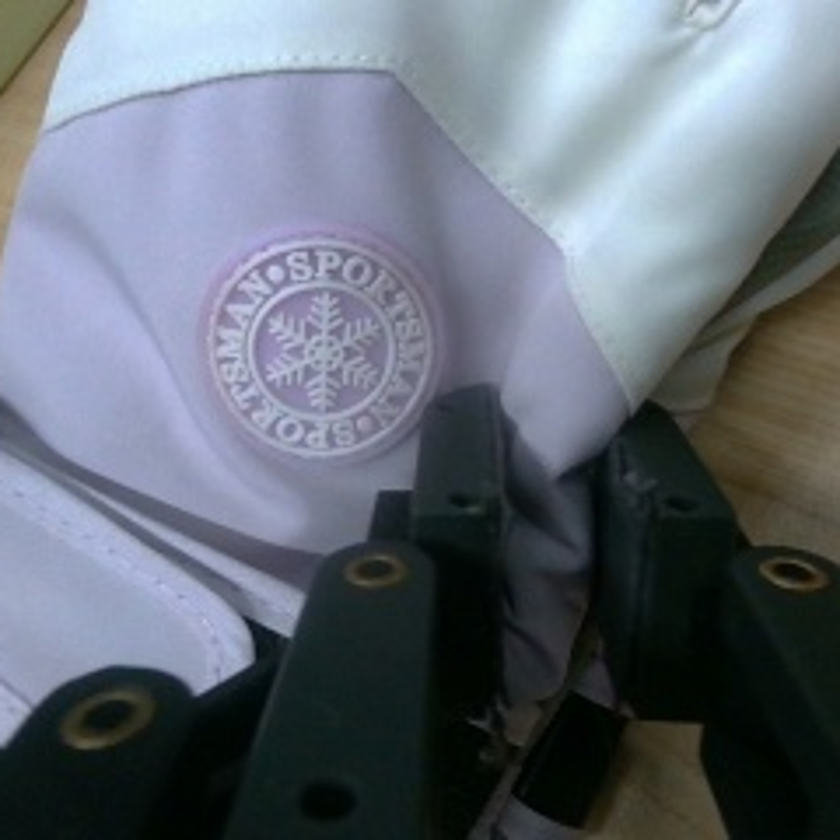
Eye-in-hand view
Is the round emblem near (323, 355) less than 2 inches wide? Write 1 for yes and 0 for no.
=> 1
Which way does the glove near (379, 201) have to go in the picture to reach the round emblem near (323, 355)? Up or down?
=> down
